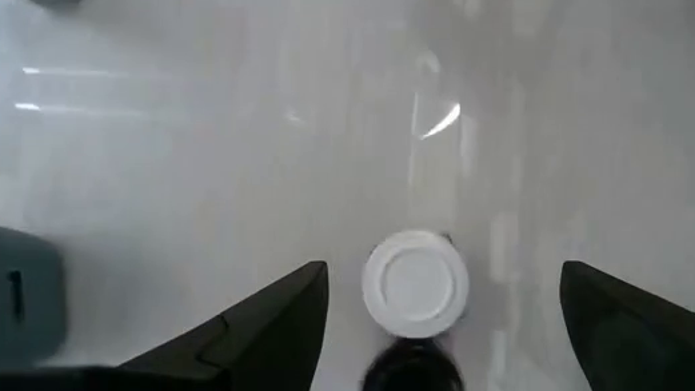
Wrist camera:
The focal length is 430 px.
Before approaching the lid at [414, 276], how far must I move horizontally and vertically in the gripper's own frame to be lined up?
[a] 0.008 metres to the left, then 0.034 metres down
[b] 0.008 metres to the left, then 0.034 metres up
[a]
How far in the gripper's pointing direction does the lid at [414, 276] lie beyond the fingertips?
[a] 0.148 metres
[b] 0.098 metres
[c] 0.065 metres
[c]
